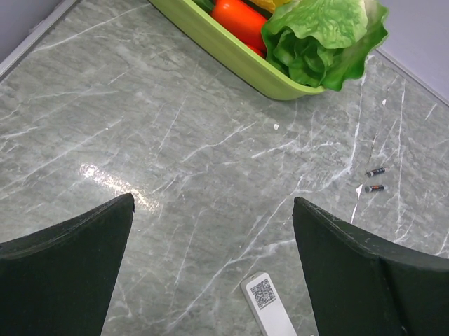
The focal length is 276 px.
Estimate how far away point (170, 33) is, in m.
0.402
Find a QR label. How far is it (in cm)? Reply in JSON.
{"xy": [263, 291], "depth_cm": 33.8}
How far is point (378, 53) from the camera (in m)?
0.550
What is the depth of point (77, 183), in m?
0.317
